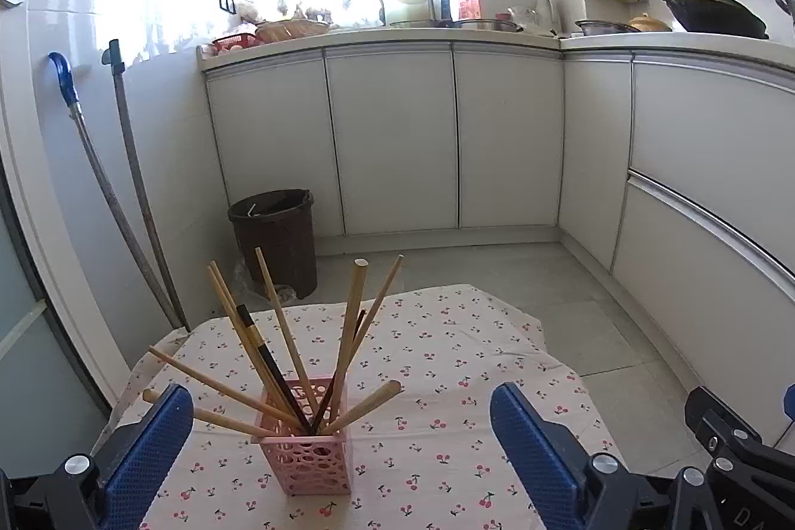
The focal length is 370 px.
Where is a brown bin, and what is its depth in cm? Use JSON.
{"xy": [278, 240], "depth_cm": 101.3}
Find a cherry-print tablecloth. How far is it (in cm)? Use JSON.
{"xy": [403, 523], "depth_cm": 28.4}
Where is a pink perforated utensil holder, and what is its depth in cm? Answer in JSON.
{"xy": [311, 457], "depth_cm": 28.0}
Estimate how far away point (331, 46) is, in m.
0.968
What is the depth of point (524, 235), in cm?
126.9
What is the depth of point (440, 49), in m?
0.951
